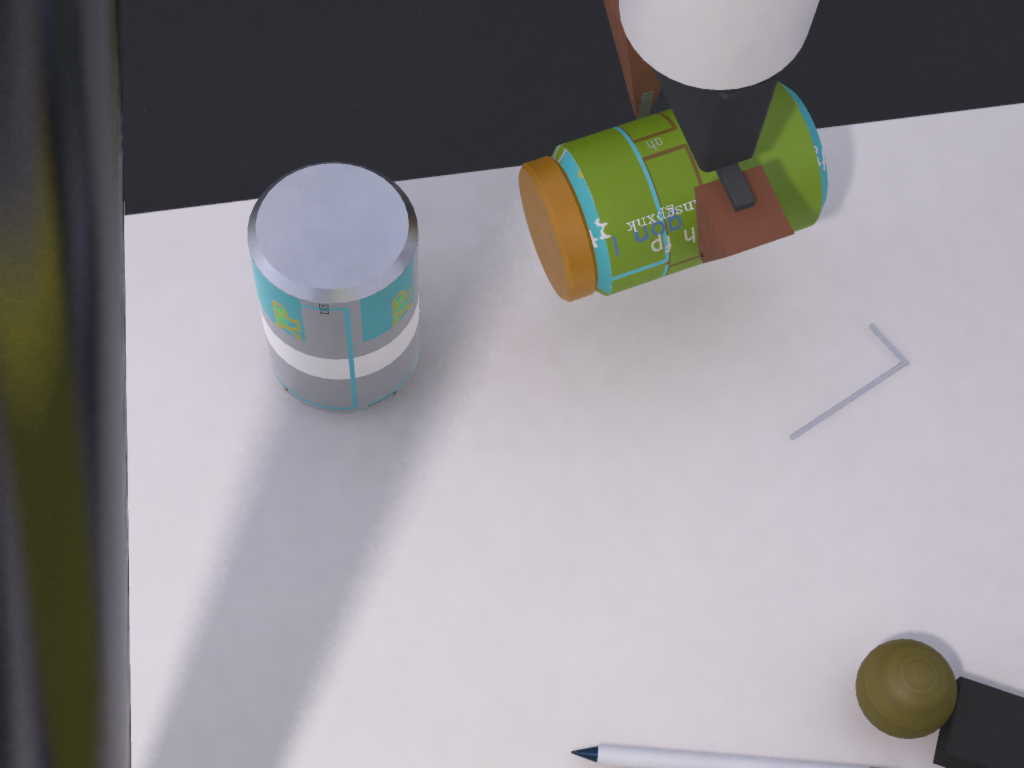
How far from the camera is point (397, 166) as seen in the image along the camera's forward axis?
5.113 ft

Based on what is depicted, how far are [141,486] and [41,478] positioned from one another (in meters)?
0.452

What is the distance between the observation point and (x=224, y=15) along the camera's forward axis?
1647 mm

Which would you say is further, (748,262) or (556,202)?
(748,262)

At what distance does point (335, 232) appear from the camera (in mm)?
638

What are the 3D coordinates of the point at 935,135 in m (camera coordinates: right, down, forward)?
(0.235, -0.138, 0.821)

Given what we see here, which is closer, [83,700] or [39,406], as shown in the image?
[39,406]

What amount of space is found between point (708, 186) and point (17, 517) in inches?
15.86

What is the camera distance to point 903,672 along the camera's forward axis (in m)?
0.626

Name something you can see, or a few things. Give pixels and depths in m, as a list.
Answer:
- ball (906, 689): 0.624 m
- hex key (859, 391): 0.736 m

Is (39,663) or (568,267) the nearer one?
(39,663)

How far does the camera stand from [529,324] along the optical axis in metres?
0.749

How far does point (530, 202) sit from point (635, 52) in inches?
3.52

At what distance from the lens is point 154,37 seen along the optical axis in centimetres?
162.6

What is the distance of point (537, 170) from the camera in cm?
67.3

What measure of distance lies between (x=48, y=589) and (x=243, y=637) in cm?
39.1

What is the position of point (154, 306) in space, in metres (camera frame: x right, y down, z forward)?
(-0.180, -0.039, 0.743)

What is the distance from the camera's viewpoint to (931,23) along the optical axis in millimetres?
1693
